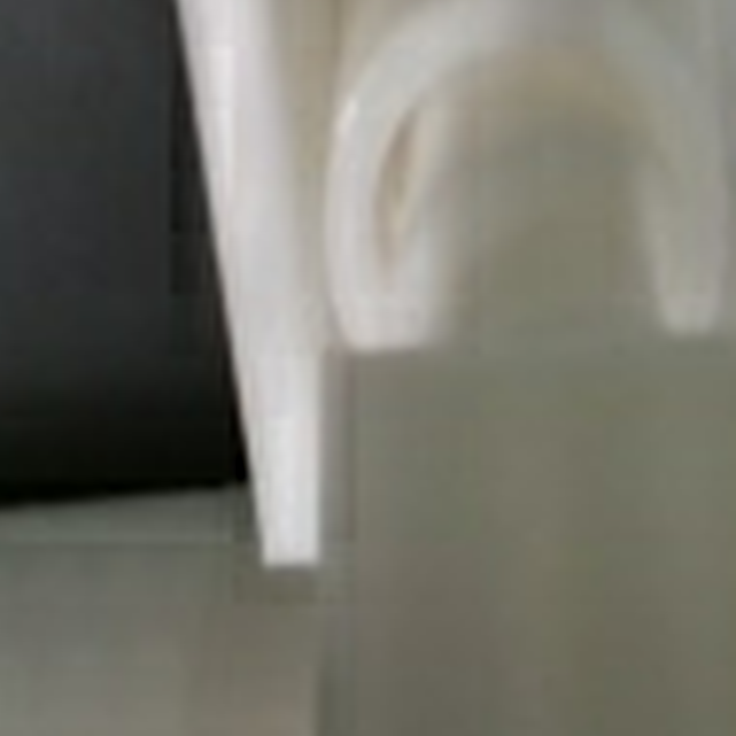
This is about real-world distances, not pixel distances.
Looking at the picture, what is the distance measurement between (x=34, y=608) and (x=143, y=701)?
0.018 m

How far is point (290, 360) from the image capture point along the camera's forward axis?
11.1 cm

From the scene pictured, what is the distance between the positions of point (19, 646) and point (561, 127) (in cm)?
10.2

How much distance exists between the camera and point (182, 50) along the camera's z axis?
13.5 centimetres

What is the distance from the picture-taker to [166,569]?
0.531ft

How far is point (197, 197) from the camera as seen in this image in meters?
0.144

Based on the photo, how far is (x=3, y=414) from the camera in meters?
0.164

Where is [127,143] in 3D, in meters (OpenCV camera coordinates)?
(-0.027, -0.014, 0.141)

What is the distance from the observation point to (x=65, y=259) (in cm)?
15.1

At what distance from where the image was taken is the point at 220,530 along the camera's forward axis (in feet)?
0.532

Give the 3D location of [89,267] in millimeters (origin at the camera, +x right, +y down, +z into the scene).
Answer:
(-33, -7, 151)

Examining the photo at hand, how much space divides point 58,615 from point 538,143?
0.323 ft

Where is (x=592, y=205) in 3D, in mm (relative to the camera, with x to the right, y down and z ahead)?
(15, -6, 82)

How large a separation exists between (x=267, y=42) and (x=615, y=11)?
0.028 metres

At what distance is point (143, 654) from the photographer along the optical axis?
6.24 inches

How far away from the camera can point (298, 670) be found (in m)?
0.154
